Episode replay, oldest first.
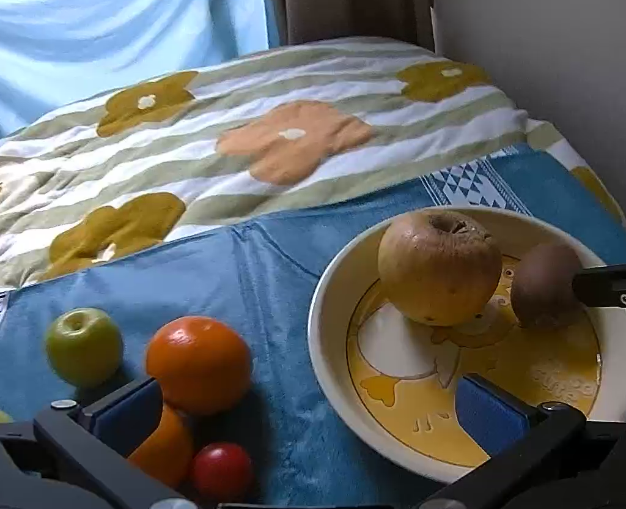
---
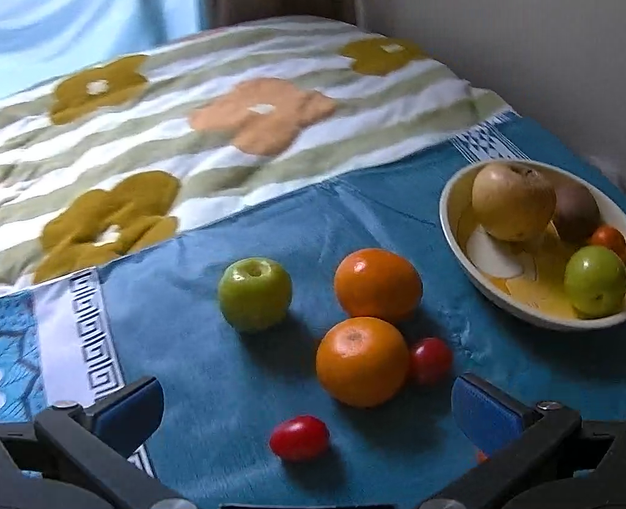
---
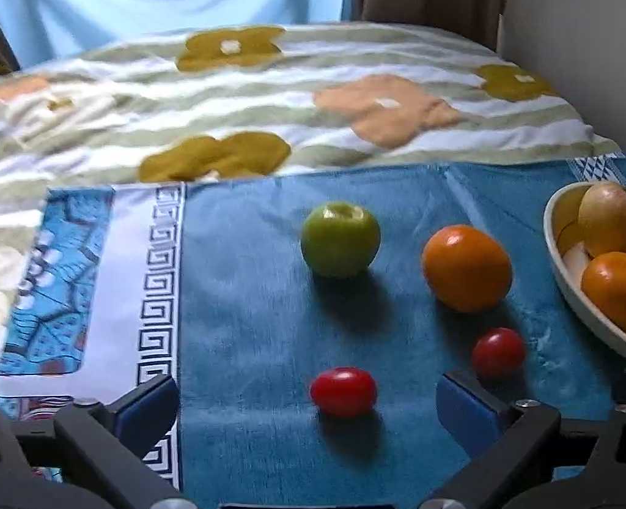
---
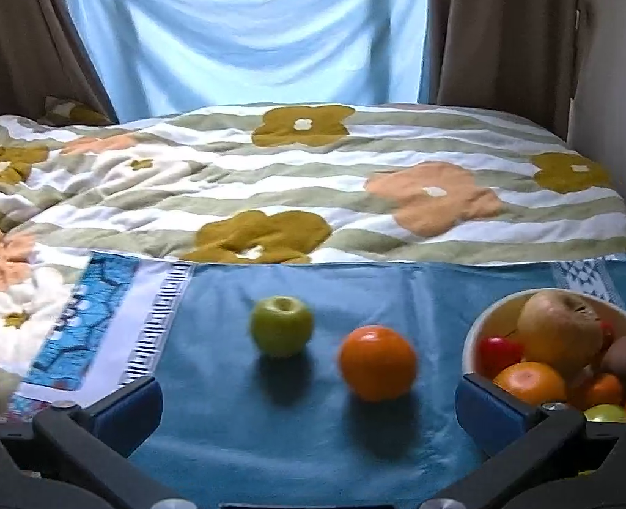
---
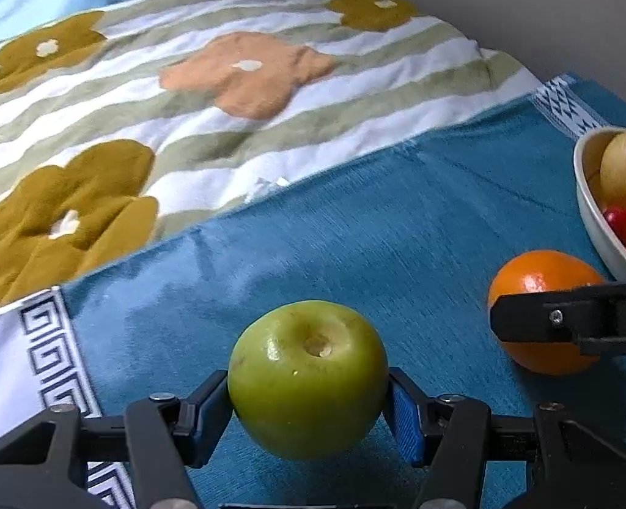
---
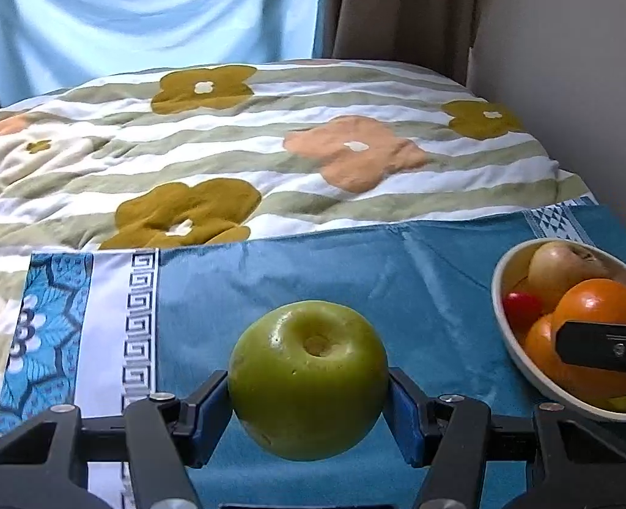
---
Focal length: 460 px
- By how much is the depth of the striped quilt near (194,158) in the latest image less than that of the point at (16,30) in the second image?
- 21.6 cm
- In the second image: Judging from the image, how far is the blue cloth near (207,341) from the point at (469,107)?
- 77.1 cm
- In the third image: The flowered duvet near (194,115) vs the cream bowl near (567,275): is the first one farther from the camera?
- yes
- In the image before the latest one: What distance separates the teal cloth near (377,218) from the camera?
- 25.4 cm
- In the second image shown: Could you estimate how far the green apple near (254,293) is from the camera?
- 29.7 cm
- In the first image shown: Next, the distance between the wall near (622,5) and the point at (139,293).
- 93.0 cm
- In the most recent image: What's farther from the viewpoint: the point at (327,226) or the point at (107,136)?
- the point at (107,136)
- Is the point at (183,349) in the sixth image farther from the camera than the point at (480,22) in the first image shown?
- no
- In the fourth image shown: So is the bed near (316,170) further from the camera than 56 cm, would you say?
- yes
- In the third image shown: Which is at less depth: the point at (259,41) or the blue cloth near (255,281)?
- the blue cloth near (255,281)
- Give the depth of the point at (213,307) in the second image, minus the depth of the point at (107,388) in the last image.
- 4.6 cm
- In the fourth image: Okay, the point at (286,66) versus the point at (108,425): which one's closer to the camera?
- the point at (108,425)
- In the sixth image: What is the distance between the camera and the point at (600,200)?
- 100.7 cm
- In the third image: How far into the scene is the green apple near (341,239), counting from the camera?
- 28.4 cm
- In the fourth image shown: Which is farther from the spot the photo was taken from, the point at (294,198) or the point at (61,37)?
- the point at (61,37)
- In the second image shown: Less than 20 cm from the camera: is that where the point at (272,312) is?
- no
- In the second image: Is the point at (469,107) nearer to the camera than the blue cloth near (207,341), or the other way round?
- the blue cloth near (207,341)
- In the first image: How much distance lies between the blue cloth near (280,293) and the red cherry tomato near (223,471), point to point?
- 14.0 cm
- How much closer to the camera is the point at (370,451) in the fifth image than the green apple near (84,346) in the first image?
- 7.9 cm
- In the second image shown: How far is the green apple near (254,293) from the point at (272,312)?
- 1.9 cm
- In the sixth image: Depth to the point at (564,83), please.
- 104.5 cm
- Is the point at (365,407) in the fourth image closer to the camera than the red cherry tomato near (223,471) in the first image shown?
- no
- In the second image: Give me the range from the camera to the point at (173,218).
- 68.1 cm
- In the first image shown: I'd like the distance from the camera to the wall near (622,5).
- 62.3 cm
